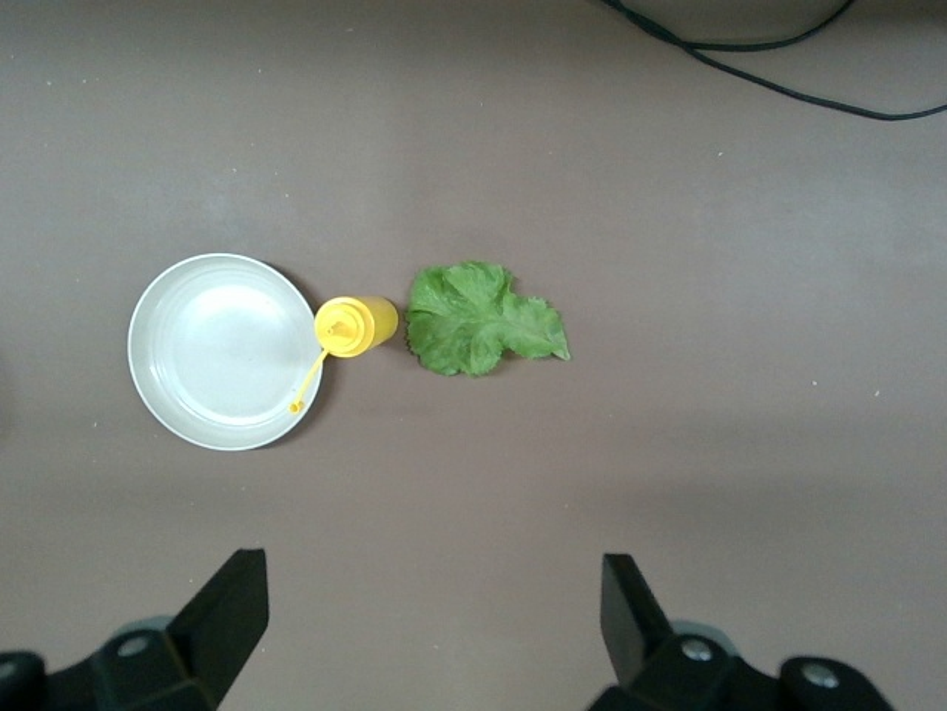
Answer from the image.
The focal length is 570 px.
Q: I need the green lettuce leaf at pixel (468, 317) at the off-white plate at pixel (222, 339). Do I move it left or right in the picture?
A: left
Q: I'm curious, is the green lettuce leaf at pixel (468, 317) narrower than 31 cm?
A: yes
